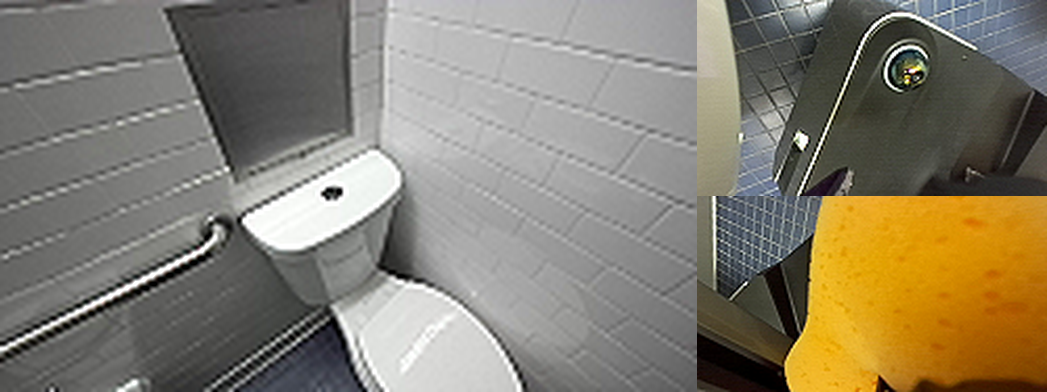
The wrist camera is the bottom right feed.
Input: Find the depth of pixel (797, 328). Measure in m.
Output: 0.410
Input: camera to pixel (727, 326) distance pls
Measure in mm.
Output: 173
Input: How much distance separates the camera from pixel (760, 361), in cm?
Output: 19.2
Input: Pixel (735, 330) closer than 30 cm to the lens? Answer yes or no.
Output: yes
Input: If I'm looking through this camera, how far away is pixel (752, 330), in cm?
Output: 18.6
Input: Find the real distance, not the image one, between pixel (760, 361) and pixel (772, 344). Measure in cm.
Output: 2.0
